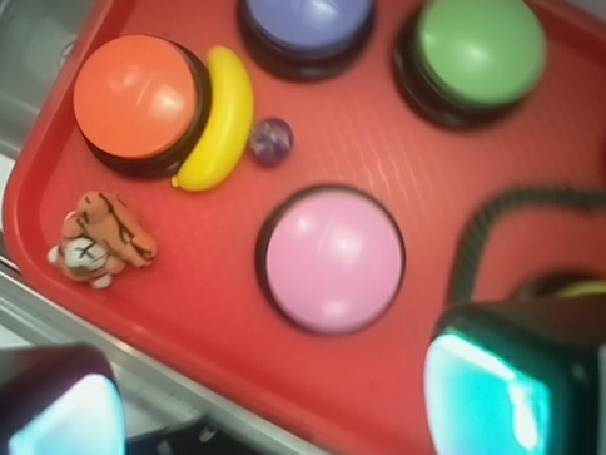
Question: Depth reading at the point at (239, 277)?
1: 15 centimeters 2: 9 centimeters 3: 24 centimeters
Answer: 3

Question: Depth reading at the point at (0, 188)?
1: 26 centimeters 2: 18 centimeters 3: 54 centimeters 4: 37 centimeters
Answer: 1

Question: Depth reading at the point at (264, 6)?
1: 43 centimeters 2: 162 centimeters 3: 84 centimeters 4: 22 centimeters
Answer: 4

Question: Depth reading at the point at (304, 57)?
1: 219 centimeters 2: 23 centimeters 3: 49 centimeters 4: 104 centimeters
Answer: 2

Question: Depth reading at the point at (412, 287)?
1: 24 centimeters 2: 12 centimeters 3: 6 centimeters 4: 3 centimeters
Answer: 1

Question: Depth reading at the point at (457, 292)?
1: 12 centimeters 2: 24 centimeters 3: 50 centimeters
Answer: 2

